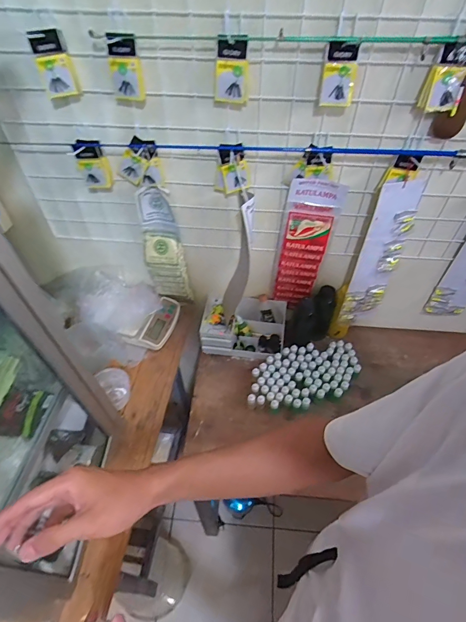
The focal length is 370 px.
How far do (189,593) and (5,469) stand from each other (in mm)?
969

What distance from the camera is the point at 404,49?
0.54 meters

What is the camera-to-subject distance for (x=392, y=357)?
3.377ft

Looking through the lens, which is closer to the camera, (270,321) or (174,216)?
(174,216)

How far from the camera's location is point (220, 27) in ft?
1.89

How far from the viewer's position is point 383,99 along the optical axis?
61.8 cm

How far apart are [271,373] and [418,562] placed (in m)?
0.65

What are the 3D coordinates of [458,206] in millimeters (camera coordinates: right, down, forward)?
(464, -215, 756)

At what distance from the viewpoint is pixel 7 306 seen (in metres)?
0.44

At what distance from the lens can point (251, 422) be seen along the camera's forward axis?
92.6cm

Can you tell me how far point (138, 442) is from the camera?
0.80m

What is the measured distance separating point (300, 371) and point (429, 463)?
0.64 meters

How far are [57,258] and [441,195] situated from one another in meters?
0.92

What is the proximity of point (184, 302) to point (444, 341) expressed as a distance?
75.7 cm

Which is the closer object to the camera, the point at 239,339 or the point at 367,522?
the point at 367,522

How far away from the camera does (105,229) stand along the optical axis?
0.91 meters

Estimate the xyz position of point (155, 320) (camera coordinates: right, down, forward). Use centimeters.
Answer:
(-20.1, 2.4, 96.3)

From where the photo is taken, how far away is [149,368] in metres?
0.91

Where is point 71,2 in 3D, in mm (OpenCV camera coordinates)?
(-250, -478, 572)

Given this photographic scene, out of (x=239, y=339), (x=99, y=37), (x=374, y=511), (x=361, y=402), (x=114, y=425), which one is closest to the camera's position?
(x=374, y=511)

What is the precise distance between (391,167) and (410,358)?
0.56m

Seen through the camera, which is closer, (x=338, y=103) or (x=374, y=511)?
(x=374, y=511)

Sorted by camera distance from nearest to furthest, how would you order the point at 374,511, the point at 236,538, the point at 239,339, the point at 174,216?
1. the point at 374,511
2. the point at 174,216
3. the point at 239,339
4. the point at 236,538
